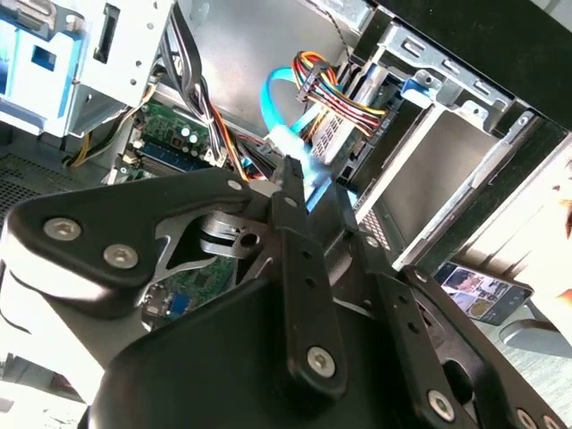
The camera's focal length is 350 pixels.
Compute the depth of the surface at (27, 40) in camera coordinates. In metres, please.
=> 0.168 m
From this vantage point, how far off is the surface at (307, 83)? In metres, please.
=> 0.200 m
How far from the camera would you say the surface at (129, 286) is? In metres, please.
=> 0.066 m
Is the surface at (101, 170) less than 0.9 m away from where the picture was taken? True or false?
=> True
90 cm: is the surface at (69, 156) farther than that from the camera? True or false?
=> False
